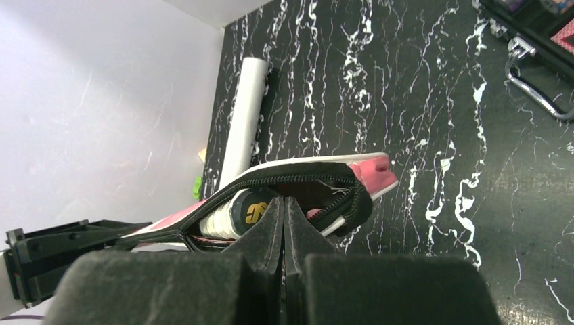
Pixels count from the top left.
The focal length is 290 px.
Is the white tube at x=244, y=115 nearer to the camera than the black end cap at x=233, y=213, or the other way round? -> black end cap
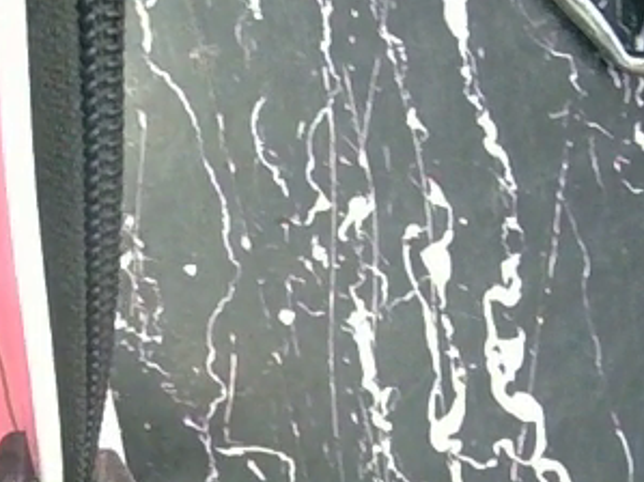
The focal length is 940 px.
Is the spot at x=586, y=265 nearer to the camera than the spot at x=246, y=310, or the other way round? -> spot at x=246, y=310
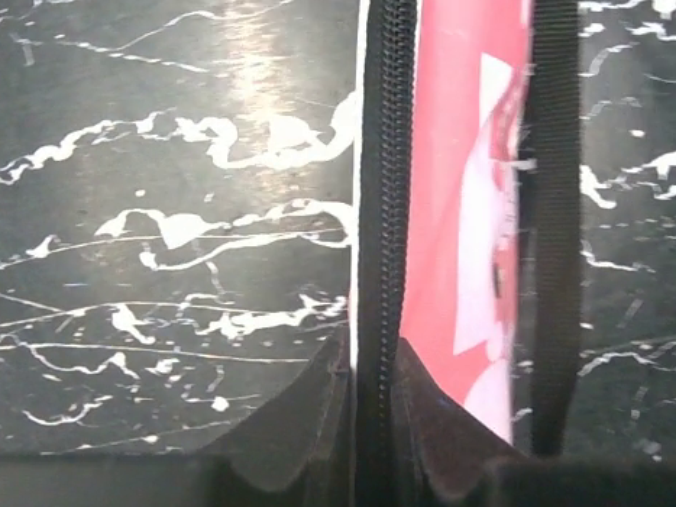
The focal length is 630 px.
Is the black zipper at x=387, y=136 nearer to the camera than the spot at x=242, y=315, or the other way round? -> black zipper at x=387, y=136
